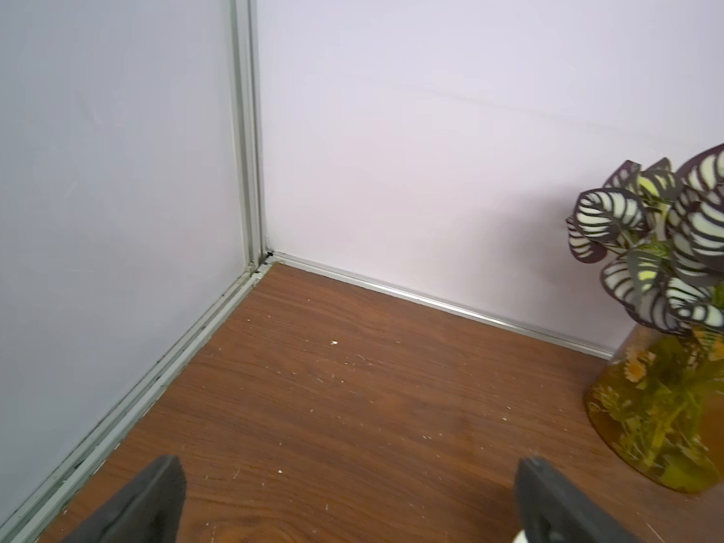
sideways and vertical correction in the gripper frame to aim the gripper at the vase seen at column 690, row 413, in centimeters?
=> Move the gripper 34.3 centimeters to the right and 17.5 centimeters down.
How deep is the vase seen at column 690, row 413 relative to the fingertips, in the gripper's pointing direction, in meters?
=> About 0.174 meters, forward only.
